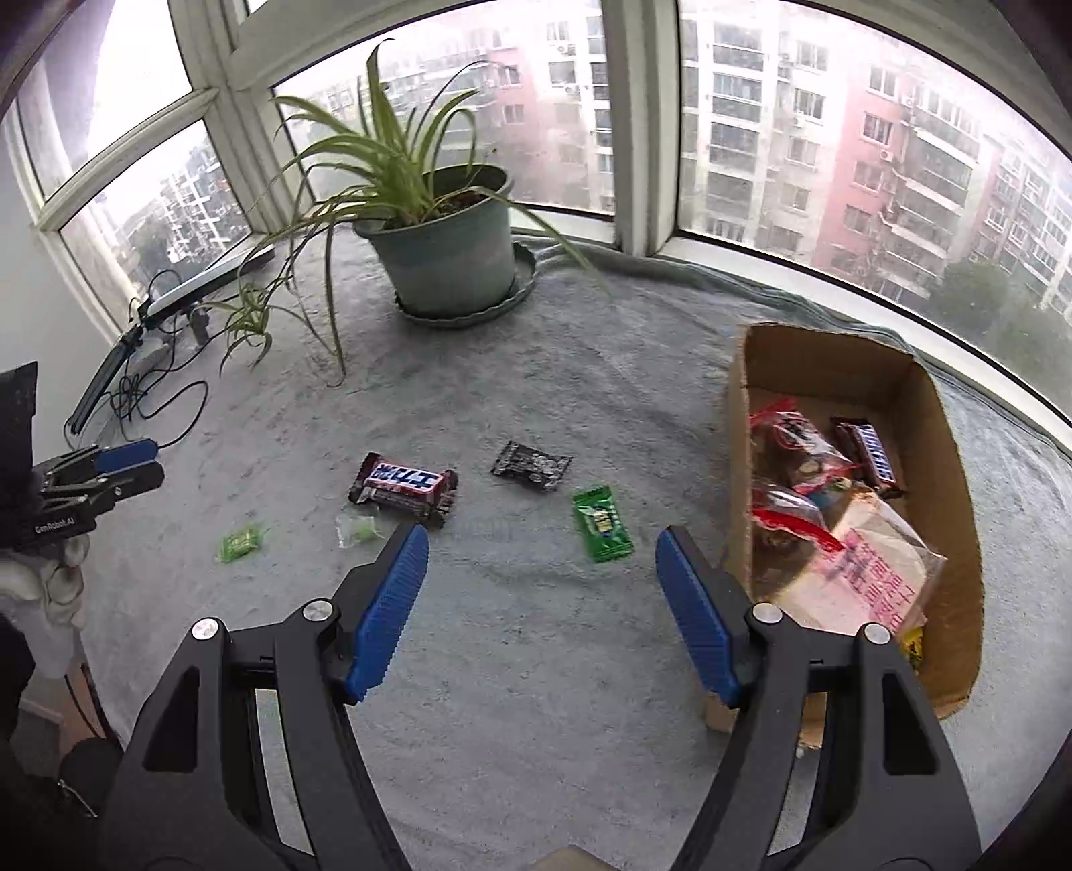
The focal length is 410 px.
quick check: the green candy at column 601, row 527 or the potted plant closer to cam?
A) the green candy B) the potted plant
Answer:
A) the green candy
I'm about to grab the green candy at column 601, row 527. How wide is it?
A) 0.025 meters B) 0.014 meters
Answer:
A) 0.025 meters
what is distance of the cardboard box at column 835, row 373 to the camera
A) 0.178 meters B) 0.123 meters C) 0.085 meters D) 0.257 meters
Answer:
D) 0.257 meters
